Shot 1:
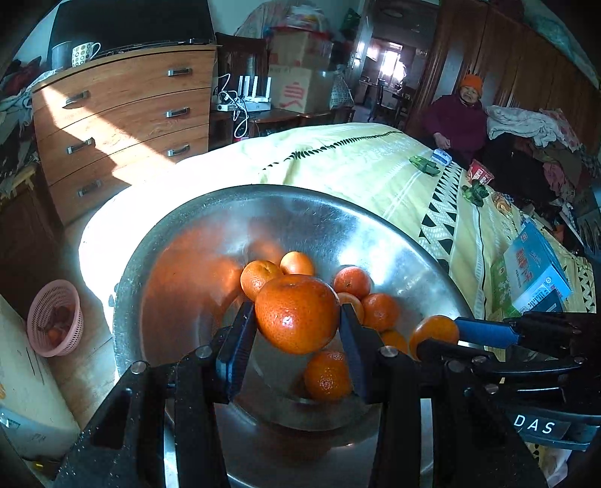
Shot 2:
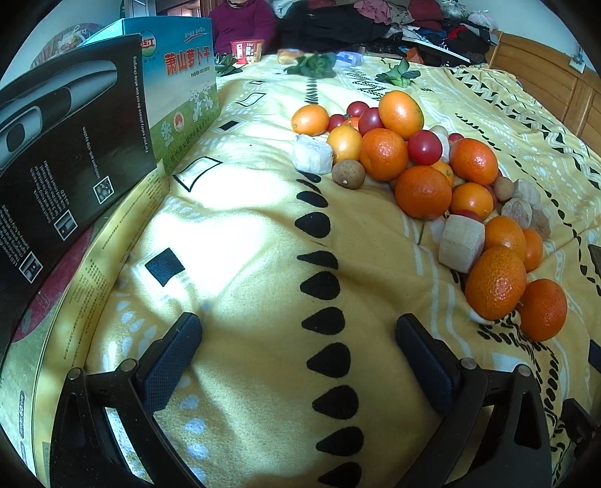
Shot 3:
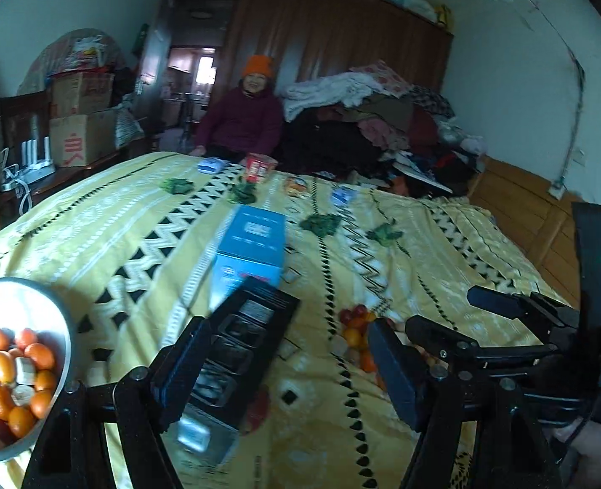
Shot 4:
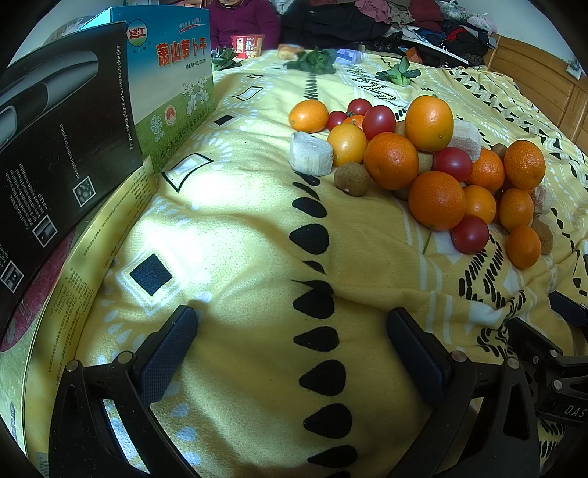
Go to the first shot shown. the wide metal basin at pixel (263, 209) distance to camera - 22.2cm
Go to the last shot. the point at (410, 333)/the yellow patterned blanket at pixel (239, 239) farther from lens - The yellow patterned blanket at pixel (239, 239)
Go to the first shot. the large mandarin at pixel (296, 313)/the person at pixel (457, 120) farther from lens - The person
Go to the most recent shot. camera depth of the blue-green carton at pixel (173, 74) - 13.8cm
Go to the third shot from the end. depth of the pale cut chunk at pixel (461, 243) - 10.8cm
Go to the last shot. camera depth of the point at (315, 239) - 10.3cm
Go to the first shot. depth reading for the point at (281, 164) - 39.2cm
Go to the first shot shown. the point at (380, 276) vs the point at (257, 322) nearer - The point at (257, 322)
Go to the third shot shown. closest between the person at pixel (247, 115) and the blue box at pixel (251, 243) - The blue box
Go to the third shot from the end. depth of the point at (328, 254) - 11.0cm
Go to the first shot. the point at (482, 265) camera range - 36.5cm
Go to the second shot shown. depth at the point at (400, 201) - 14.7cm
